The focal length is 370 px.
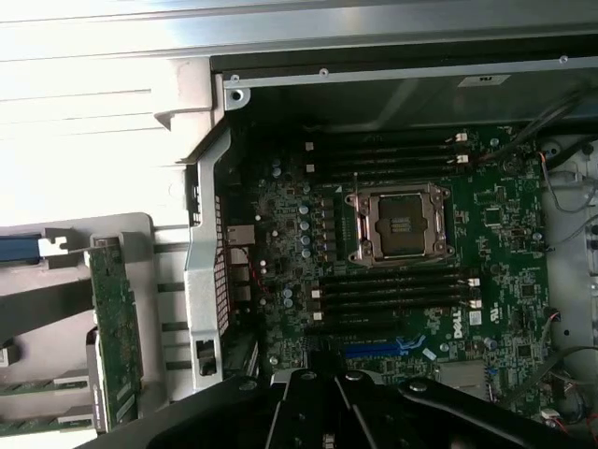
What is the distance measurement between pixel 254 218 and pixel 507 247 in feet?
0.813

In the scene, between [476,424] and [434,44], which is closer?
[476,424]

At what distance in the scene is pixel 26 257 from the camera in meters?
0.309

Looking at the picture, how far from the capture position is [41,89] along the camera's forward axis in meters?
0.371

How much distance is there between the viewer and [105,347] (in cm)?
29.1

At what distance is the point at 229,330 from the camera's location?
0.316 metres

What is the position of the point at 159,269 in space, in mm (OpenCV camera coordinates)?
(-140, 41, 371)

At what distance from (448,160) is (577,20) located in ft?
0.623

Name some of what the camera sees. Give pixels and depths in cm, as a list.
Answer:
- motherboard [504, 235]: 35.6 cm
- empty processor socket [397, 225]: 35.2 cm

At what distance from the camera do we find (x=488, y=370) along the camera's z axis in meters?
0.353

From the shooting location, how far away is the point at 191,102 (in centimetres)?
20.3

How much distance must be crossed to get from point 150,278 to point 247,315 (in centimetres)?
10.7

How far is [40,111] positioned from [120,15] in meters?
0.127

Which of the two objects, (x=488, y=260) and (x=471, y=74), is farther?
(x=488, y=260)

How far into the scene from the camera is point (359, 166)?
35.4cm

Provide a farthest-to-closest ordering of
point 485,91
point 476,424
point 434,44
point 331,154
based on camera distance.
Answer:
point 331,154, point 485,91, point 434,44, point 476,424

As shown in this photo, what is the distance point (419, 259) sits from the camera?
35.3 centimetres

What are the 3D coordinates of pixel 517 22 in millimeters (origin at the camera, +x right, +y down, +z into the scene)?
(217, -204, 360)
